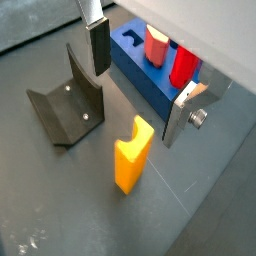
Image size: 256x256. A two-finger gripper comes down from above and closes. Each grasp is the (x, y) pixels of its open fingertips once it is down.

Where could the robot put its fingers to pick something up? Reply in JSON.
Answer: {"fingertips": [[125, 128], [141, 176]]}

